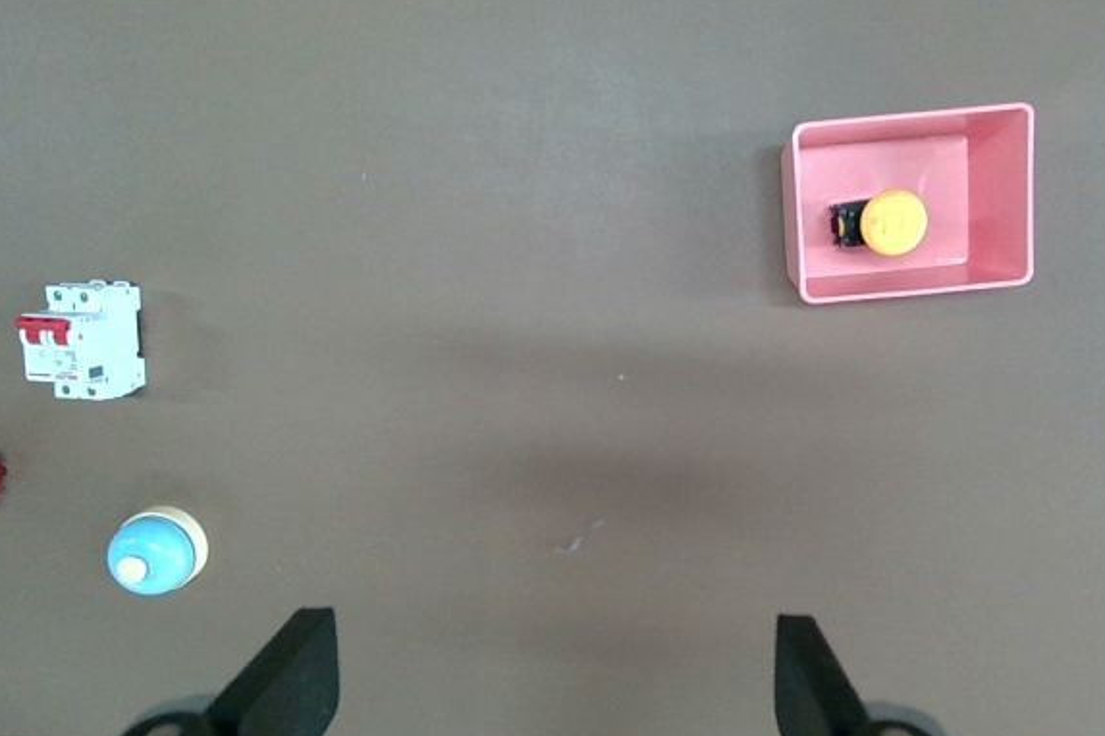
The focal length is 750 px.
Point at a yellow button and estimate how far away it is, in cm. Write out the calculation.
Pixel: (891, 218)
Opposite edges: (893, 189), (893, 255)
Apparent size = 255 - 189 = 66 px
Actual size ≈ 3.8 cm
Depth = focal length · actual size / apparent size = 750 · 3.8 / 66 = 43.2 cm
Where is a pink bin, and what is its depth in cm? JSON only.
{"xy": [965, 157], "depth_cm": 50.9}
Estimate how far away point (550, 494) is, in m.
0.555
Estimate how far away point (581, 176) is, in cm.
51.6
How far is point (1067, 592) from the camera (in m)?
0.564
